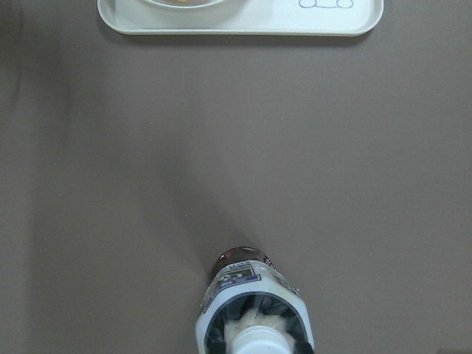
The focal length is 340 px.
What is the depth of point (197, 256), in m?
0.354
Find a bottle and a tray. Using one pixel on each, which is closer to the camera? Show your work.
Bottle: at (248, 294), depth ≈ 20.3 cm
Tray: at (302, 18), depth ≈ 37.2 cm
Depths: 20.3 < 37.2
Answer: bottle
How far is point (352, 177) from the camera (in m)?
0.362
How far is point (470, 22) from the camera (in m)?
0.375
